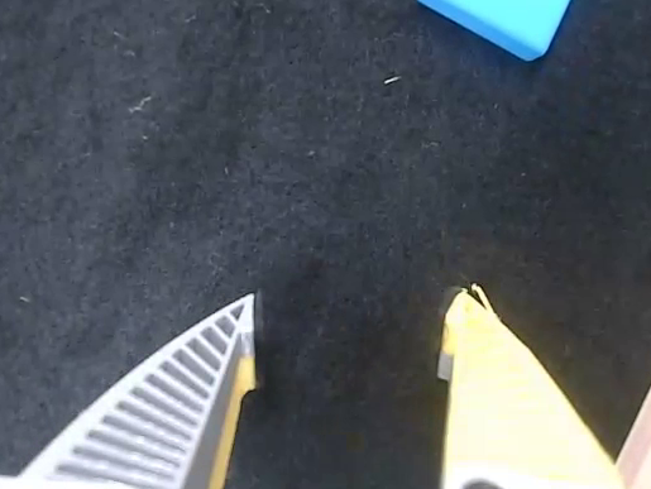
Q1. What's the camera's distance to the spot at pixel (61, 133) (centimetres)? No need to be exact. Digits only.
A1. 13

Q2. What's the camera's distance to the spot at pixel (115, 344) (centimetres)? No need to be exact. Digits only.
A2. 13

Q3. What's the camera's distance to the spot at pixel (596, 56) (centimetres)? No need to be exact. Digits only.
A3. 15

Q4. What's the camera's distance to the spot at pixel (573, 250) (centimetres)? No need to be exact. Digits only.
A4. 15

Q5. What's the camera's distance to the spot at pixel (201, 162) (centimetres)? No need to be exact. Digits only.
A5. 13

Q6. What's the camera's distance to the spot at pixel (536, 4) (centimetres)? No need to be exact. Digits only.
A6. 14

